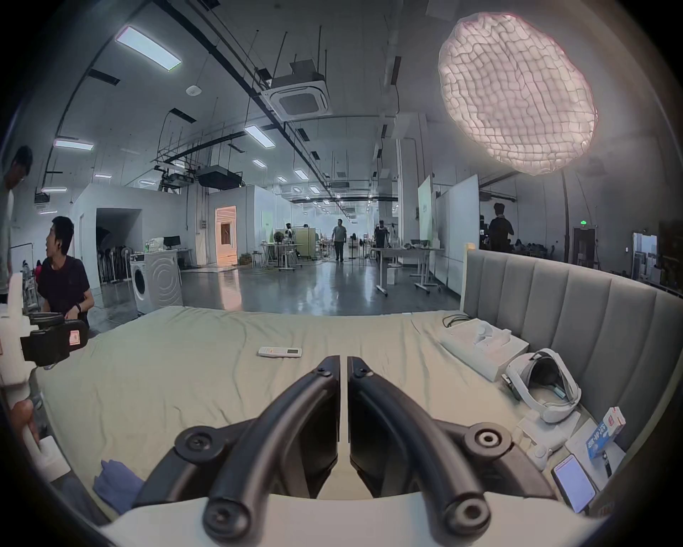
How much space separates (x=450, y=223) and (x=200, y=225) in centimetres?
795.6

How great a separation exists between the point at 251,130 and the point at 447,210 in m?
4.508

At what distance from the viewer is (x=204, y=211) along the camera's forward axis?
21.170 feet

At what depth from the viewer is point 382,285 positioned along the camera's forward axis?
12.346 feet

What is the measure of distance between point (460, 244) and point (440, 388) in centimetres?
300.2

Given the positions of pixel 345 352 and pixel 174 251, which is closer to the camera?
pixel 345 352

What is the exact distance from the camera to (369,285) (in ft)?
12.822

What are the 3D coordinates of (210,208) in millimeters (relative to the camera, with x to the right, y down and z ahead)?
(-5086, -2533, 6588)

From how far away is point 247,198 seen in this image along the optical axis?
659.8cm

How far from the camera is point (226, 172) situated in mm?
5698

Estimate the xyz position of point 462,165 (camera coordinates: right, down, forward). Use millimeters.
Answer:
(4087, -3640, 5434)

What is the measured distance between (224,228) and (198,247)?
4.152ft

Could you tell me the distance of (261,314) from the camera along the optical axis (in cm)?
105.6

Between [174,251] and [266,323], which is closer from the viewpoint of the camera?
[266,323]

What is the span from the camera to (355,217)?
6996mm

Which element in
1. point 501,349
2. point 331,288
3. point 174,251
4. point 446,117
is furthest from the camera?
point 446,117

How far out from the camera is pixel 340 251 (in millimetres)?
6752

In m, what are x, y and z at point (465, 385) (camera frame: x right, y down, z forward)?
(0.358, 0.324, 0.457)

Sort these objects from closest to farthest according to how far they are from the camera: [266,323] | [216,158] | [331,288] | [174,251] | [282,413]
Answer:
1. [282,413]
2. [266,323]
3. [174,251]
4. [331,288]
5. [216,158]

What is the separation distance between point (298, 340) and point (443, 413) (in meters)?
0.598

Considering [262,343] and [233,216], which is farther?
[233,216]

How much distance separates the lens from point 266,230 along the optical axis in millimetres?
7099

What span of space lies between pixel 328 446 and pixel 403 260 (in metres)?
6.371
